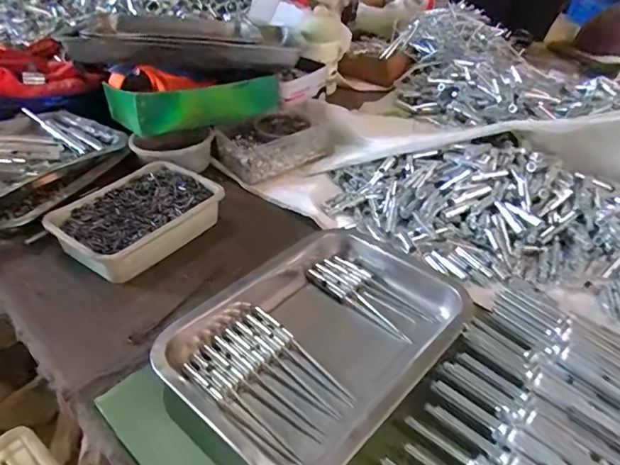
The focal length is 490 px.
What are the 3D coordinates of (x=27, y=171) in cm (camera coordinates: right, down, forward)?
(-35.3, -7.7, 61.1)

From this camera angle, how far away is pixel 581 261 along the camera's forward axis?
1.735 ft

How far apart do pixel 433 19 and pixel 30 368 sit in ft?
3.539

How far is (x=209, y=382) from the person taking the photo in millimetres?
406

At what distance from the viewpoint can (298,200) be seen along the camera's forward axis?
0.617m

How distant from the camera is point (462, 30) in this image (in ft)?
3.148

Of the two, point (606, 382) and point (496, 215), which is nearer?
point (606, 382)

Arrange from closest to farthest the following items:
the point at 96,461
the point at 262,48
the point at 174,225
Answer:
1. the point at 174,225
2. the point at 262,48
3. the point at 96,461

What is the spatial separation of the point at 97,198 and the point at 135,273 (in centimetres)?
11.6

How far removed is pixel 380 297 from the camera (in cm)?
49.7

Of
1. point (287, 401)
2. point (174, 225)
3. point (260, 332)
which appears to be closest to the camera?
point (287, 401)

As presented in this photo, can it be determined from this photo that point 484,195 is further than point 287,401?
Yes

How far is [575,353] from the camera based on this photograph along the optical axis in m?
0.395

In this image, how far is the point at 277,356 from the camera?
43.9 centimetres

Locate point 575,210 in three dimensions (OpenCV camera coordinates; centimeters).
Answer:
(31.0, -2.6, 57.2)

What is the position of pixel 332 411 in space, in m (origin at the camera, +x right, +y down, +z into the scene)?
(0.018, 0.148, 0.405)

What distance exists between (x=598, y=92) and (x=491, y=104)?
18.6 centimetres

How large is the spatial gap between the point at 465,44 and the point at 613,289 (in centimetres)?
61.2

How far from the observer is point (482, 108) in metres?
0.782

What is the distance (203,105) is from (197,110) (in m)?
0.010

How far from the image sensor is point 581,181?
0.599 m

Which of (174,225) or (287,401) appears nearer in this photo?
(287,401)

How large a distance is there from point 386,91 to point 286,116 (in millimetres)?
252
